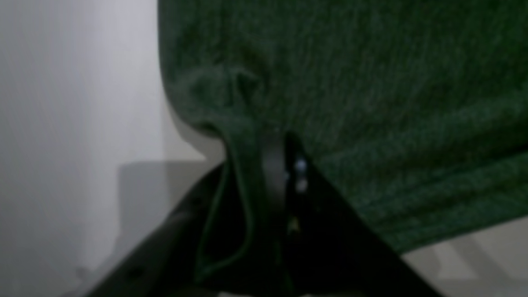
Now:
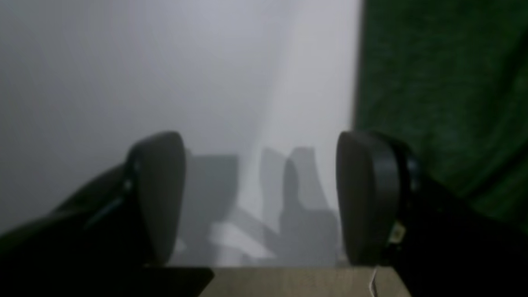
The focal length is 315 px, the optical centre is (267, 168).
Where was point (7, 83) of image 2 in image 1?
out of view
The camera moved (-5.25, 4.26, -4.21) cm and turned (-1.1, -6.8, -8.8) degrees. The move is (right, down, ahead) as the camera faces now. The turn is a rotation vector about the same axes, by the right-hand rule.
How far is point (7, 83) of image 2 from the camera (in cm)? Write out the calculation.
Match in image 1: out of view, so can't triangulate
Depth ≈ 21.0 cm
